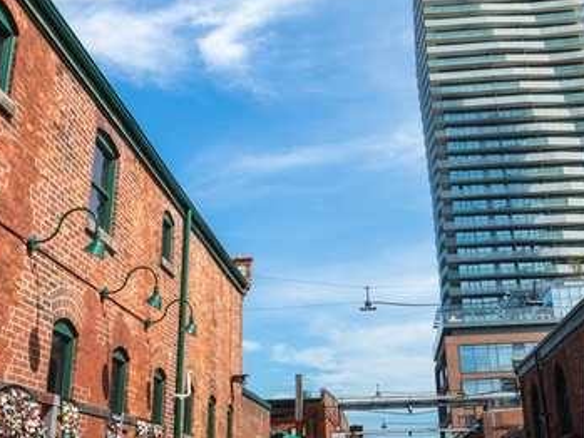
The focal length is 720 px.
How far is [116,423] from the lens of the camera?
32.8 feet

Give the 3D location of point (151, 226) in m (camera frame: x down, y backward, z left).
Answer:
(0.12, -13.49, 2.59)

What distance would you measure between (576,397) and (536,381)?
6.57 metres

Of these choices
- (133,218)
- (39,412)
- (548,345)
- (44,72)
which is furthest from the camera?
(548,345)

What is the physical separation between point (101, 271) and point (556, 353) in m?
18.8

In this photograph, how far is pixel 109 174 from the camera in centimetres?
1190

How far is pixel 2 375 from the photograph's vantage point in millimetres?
7969

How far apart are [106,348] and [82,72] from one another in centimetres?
411

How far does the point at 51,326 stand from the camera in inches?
364

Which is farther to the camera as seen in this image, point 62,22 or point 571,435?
point 571,435

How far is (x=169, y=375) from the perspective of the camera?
14.4m

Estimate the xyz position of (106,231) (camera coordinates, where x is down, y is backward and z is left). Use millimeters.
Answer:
(173, -11329, 2872)

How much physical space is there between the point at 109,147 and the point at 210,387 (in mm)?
7769

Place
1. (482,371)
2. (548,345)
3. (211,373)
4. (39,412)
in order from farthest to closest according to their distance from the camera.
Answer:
(482,371)
(548,345)
(211,373)
(39,412)

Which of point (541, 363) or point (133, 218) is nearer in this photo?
point (133, 218)

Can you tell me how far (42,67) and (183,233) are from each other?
22.5ft

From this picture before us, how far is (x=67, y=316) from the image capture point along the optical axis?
31.6ft

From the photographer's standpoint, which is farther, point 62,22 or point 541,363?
point 541,363

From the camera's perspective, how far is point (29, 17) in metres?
9.01

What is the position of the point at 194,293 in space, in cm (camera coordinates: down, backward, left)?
(165, -1654, 218)

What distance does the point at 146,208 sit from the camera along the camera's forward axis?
13.3 m

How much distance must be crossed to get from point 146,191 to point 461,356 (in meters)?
72.4

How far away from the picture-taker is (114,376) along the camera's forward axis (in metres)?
11.8
